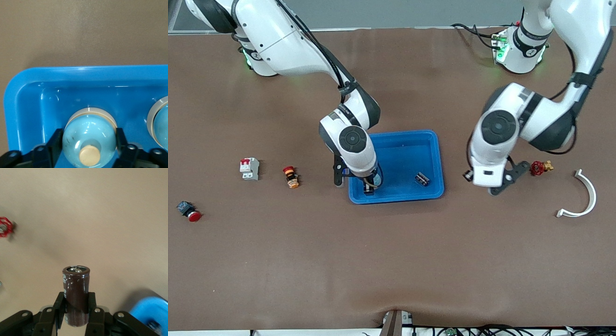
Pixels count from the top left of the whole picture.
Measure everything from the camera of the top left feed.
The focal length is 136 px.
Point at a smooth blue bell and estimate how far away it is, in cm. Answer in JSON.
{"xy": [90, 134], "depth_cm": 12.5}
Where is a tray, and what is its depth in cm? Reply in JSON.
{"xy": [20, 105], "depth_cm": 13.7}
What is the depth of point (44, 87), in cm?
15.0
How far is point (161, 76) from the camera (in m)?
0.129
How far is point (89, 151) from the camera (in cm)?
11.9
